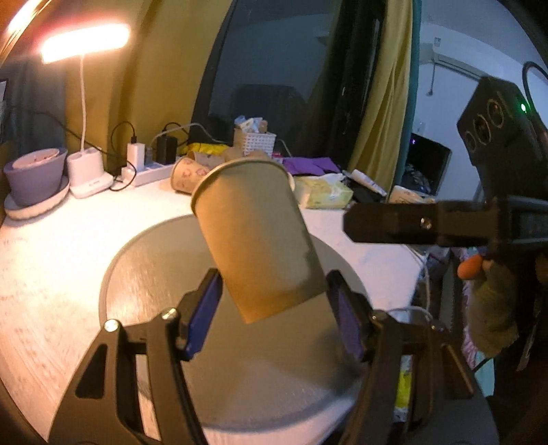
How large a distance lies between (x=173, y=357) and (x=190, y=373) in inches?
4.33

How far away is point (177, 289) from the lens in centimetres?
19.4

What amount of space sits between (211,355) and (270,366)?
0.050 m

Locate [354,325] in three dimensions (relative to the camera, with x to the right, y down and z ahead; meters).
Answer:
(0.033, 0.043, 0.074)

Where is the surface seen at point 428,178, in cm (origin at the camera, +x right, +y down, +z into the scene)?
(135.1, -36.9, 143.7)

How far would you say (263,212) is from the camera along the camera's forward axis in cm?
10.5

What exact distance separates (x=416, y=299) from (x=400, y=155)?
1.051 m

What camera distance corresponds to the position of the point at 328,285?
0.106 m

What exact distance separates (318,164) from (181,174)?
0.481 m

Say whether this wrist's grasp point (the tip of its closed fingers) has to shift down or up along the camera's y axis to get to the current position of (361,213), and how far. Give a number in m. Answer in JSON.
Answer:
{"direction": "up", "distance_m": 0.038}

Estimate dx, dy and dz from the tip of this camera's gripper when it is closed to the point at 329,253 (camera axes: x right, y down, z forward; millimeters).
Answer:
(87, 16, 182)

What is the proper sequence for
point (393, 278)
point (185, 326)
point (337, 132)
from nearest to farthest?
1. point (185, 326)
2. point (393, 278)
3. point (337, 132)

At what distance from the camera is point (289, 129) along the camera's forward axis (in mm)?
976

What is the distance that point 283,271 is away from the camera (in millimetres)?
97

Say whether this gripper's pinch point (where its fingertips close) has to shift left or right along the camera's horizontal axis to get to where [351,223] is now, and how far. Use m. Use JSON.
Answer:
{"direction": "right", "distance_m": 0.038}

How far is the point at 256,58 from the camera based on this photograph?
58.0 cm

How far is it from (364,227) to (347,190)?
39.7cm

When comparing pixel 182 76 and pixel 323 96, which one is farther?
pixel 323 96

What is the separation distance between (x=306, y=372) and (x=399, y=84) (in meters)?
1.409

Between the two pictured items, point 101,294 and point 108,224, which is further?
point 108,224

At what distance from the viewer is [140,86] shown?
0.329m

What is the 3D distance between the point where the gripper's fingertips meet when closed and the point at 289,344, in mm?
88

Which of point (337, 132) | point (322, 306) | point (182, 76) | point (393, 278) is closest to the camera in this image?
point (322, 306)

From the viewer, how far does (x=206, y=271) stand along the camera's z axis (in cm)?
22.8

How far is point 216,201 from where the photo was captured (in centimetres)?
10.7

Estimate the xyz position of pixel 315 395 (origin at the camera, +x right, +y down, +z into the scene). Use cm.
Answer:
(3.4, 14.3, 12.5)
